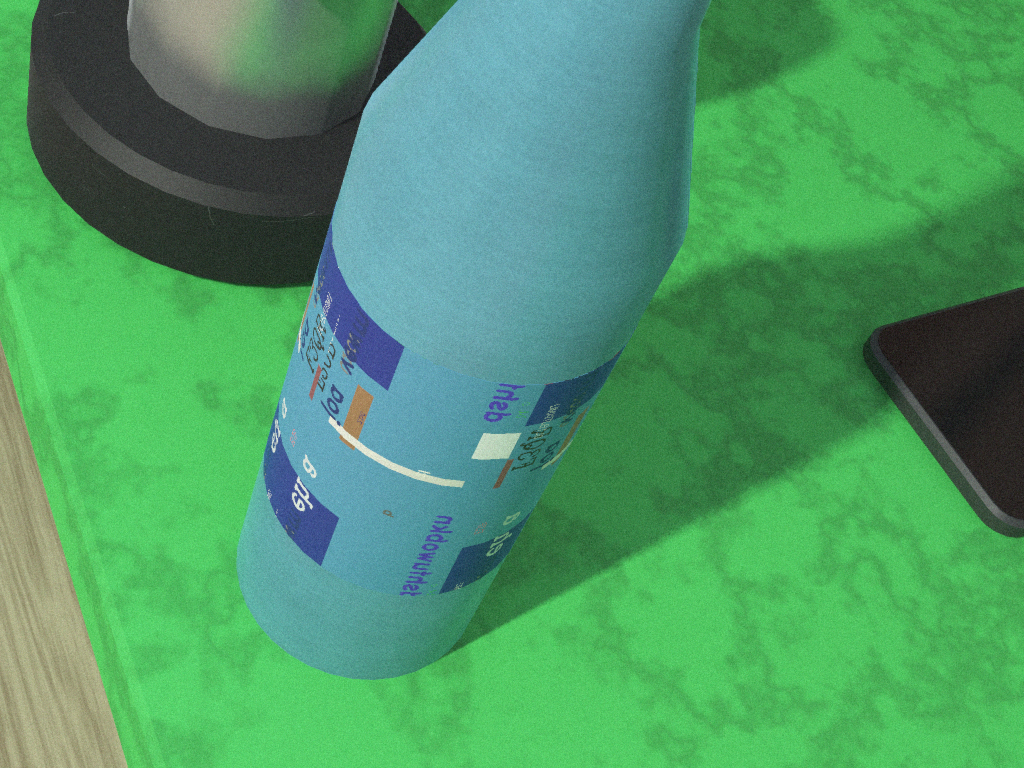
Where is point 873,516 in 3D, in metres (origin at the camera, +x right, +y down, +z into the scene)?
(0.103, 0.038, 0.418)

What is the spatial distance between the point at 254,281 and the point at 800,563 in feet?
0.548

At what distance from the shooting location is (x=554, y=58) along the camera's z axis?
0.217 meters

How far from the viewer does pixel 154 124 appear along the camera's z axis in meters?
0.380

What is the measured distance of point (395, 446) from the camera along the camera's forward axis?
27.2 centimetres

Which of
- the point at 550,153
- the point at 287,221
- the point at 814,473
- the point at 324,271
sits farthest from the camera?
the point at 814,473

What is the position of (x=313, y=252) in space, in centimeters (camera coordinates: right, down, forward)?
(-5.3, -3.5, 39.4)

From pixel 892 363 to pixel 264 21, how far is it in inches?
8.44

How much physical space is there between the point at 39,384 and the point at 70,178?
5.9 centimetres

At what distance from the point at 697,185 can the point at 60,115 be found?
20.8cm

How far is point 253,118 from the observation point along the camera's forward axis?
38.3 cm

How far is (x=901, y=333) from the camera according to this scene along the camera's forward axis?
0.457 metres

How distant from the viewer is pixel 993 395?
1.484 feet

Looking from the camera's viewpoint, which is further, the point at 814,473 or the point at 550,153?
the point at 814,473

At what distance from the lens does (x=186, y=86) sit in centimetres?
37.9

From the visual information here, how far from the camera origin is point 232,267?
0.391 meters

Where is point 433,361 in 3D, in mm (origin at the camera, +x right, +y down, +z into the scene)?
(-14, -4, 252)

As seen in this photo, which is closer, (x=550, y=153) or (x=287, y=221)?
(x=550, y=153)

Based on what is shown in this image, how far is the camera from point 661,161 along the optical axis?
23.2 cm

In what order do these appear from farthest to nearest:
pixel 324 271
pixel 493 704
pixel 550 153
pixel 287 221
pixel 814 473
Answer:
1. pixel 814 473
2. pixel 287 221
3. pixel 493 704
4. pixel 324 271
5. pixel 550 153

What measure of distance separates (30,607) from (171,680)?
76.0 cm

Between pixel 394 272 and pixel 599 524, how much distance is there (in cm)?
16.0

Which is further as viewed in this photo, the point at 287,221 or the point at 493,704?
the point at 287,221
